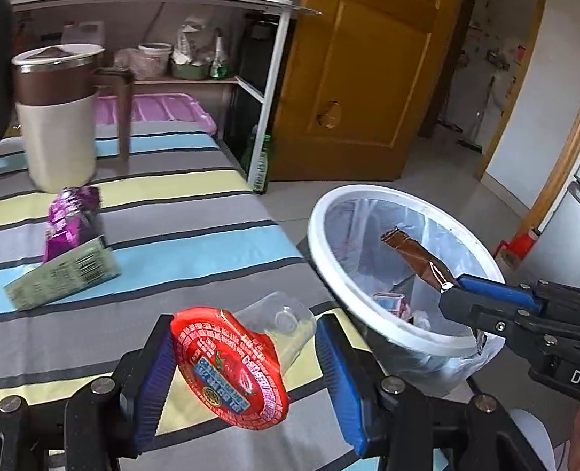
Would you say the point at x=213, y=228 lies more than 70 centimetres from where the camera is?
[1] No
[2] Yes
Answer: [1] No
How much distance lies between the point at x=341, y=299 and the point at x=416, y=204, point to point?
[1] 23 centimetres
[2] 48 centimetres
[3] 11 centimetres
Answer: [1] 23 centimetres
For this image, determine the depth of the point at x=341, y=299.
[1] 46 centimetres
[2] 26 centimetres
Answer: [2] 26 centimetres
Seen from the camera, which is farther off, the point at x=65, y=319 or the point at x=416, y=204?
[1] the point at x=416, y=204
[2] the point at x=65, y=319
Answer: [1] the point at x=416, y=204
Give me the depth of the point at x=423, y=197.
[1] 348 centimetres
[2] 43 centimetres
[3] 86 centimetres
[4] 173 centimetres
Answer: [4] 173 centimetres
